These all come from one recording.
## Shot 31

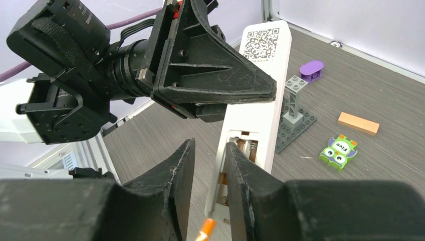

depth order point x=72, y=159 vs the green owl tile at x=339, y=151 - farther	point x=72, y=159
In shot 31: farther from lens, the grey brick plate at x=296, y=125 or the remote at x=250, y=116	the grey brick plate
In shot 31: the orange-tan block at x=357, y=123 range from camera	0.47 m
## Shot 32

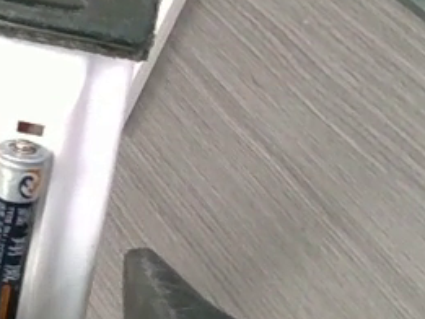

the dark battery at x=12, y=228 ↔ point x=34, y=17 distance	0.04 m
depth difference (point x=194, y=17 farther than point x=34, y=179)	0.30 m
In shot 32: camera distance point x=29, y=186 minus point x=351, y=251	-0.24 m
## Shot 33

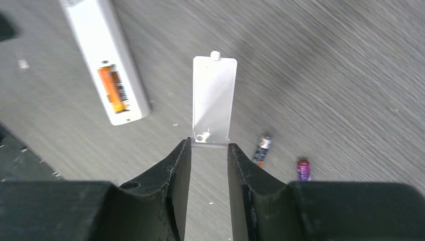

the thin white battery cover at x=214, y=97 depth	0.13 m
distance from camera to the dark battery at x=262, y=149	0.20 m
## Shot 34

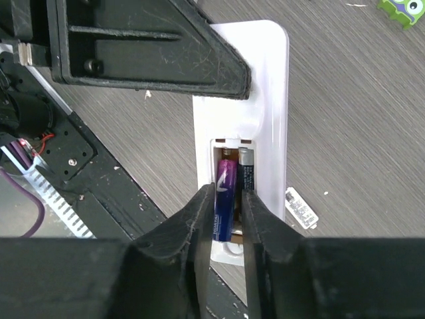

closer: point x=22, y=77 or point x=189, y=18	point x=189, y=18
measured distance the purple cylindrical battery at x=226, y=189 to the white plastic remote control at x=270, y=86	0.05 m
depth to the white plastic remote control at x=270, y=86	0.13 m
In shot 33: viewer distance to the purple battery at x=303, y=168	0.20 m
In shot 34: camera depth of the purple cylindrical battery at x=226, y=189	0.14 m
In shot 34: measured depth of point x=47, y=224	0.45 m
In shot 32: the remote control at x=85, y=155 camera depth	0.14 m
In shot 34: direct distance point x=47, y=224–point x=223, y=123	0.42 m
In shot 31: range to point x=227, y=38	0.79 m
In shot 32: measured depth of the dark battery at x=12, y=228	0.13 m
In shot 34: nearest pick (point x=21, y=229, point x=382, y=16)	point x=382, y=16
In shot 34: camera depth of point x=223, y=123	0.14 m
